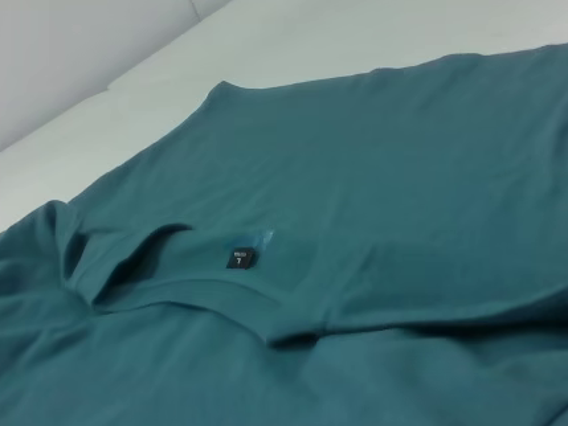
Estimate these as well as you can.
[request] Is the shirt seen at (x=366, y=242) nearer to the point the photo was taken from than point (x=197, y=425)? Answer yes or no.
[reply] no
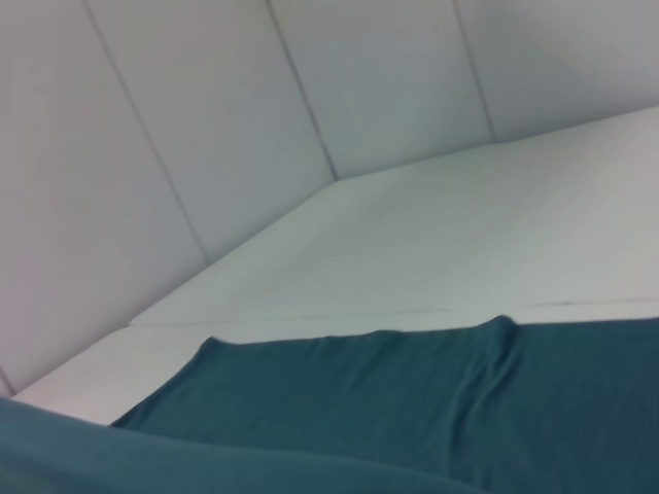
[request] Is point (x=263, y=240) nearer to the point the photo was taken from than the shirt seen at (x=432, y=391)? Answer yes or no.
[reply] no
